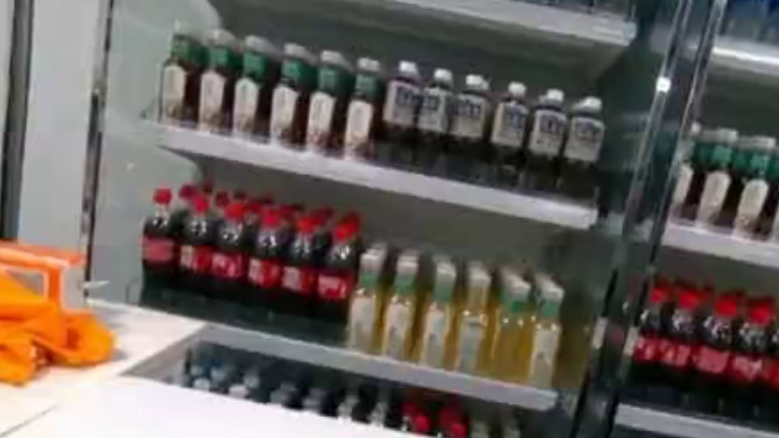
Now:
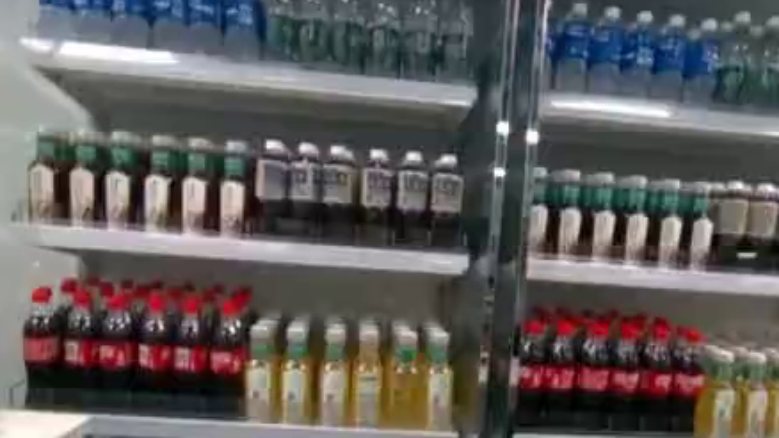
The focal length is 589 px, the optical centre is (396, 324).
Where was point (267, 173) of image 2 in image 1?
[398, 97]
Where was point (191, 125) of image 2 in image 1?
[324, 37]
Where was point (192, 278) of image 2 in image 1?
[305, 198]
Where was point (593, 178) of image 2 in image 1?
[750, 141]
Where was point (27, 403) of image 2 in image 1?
[142, 301]
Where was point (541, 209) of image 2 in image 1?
[686, 169]
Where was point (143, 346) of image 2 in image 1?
[254, 260]
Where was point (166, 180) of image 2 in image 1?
[294, 93]
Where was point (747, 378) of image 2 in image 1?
out of view
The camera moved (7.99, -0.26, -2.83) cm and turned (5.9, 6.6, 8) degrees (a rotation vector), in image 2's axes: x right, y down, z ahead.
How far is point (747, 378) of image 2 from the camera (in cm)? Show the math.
Same point in image 1: out of view, so can't triangulate
Depth ≈ 127.0 cm
